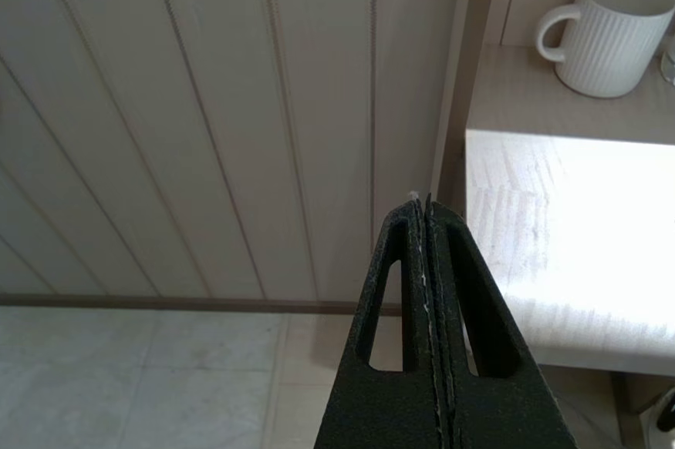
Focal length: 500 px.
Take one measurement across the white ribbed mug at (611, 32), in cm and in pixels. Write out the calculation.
Real size ≈ 11.1 cm
Endpoints: (559, 6), (653, 53)
Size in the image = sqrt((653 - 559)^2 + (53 - 6)^2) = 105 px
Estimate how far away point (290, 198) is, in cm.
90.9
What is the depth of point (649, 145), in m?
0.494
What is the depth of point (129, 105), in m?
0.761
